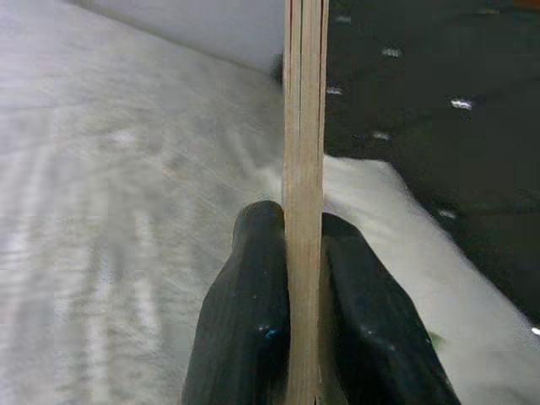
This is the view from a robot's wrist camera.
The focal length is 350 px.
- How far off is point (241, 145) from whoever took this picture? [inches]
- Maybe 34.7 in.
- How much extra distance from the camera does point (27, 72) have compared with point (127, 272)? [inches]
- Roughly 8.5 in.
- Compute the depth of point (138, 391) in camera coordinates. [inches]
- It's about 14.8 in away.
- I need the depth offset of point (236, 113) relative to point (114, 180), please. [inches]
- 16.4 in farther.
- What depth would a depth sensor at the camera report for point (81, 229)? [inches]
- Close to 19.2 in.
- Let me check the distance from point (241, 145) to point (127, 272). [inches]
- Around 19.3 in.
